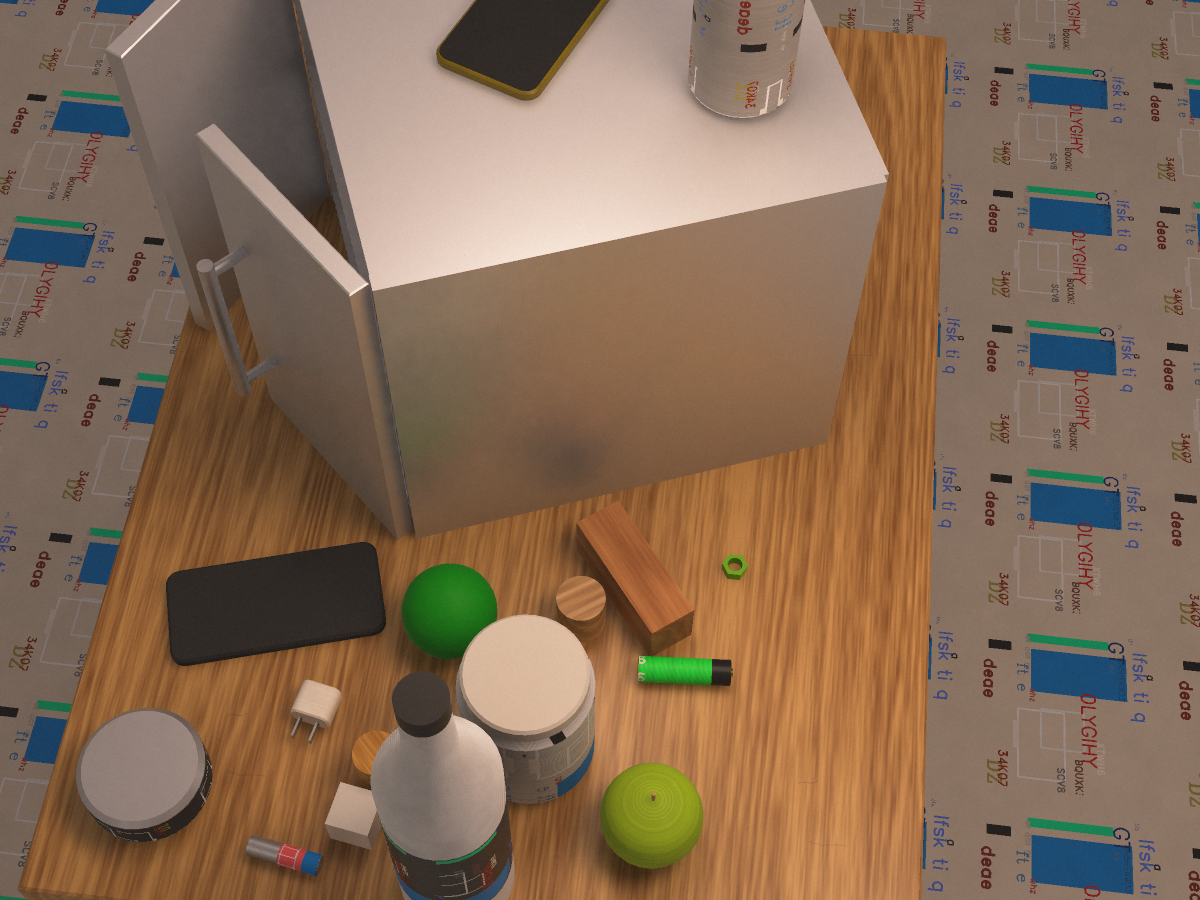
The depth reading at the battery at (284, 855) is 115.9 centimetres.
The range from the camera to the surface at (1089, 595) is 218.9 centimetres.
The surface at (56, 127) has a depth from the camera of 256.1 centimetres.
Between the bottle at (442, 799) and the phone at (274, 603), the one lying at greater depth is the phone.
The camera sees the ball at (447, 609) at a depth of 119.5 centimetres.
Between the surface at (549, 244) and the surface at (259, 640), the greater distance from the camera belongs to the surface at (259, 640).
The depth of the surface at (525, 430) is 120.6 centimetres.
